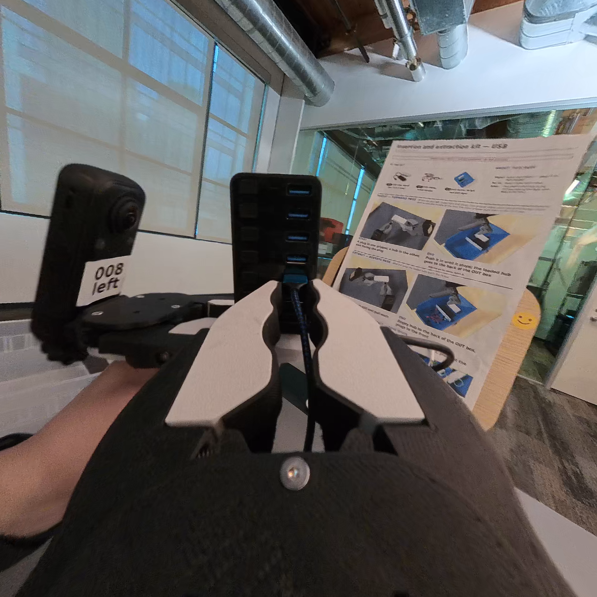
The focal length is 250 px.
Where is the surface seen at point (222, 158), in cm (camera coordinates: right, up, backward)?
(-92.3, 169.6, -303.9)

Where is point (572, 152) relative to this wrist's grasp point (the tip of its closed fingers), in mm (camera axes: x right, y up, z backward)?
(383, 196, -203)

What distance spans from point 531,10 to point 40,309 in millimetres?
3034

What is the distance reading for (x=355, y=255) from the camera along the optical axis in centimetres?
50.1

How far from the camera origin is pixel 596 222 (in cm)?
376.1

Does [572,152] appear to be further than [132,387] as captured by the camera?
Yes

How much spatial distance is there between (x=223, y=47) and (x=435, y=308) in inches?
144.04

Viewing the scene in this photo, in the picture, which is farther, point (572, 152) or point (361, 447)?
point (572, 152)

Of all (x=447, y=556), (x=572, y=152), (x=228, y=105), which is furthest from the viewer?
(x=228, y=105)

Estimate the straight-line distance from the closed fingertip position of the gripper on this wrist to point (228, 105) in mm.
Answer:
3643

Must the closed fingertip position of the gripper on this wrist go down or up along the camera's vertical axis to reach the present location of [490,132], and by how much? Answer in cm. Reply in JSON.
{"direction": "up", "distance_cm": 219.7}

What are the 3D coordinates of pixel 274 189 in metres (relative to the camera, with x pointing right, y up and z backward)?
(-0.013, 0.059, -0.134)

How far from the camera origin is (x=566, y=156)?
0.351 metres

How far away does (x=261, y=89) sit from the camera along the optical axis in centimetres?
314.7

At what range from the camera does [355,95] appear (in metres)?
2.798

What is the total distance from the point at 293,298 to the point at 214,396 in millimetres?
78

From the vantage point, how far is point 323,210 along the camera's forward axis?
4878 millimetres

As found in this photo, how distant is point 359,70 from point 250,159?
1.577 meters

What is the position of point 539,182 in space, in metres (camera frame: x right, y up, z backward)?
(0.348, 0.168, -0.363)

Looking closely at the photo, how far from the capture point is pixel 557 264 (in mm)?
4526

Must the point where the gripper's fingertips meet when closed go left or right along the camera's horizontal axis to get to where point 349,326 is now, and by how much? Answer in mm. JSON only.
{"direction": "right", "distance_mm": 20}

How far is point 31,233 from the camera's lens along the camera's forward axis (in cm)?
197.2

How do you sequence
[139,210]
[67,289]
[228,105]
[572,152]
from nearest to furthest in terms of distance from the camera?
[67,289] → [139,210] → [572,152] → [228,105]

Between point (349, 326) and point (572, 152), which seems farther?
point (572, 152)

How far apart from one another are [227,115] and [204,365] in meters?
3.671

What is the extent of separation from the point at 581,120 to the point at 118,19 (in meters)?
4.403

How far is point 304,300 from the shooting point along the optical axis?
14.7cm
